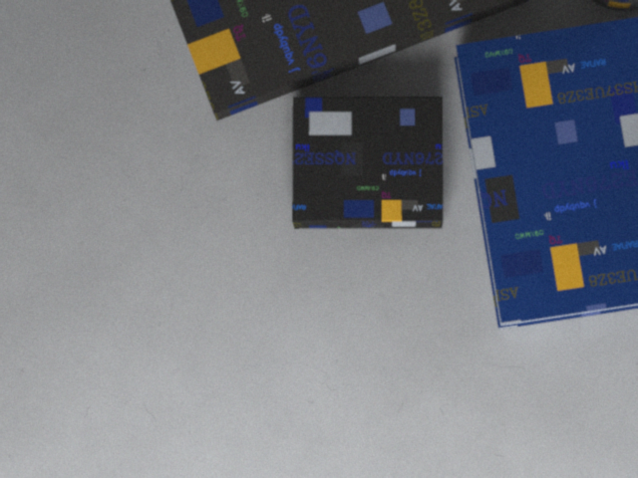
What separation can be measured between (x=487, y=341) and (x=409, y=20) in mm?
200

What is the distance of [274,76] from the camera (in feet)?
3.919

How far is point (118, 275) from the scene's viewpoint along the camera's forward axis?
1.203 meters

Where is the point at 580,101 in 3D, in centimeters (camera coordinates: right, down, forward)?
(15.6, -8.2, 117.7)

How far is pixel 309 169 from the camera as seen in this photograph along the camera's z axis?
117.9 cm

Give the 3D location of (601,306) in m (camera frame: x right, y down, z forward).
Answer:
(0.166, 0.039, 1.159)

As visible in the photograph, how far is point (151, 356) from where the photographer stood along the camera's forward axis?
3.920ft

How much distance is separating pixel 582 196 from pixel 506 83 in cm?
8.2

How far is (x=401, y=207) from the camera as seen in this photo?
117.3 cm

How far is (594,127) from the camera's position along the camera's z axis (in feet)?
3.852

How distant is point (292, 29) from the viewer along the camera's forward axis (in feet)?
3.931

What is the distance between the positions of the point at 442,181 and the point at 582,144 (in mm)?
86

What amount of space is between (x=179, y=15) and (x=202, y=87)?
4.7cm

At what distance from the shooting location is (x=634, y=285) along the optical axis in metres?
1.160

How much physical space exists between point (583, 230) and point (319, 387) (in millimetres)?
184

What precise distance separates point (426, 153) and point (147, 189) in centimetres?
17.3

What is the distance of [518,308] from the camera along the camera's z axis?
3.806 ft

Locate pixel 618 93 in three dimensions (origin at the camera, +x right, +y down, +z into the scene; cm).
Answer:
(17.8, -8.7, 117.7)
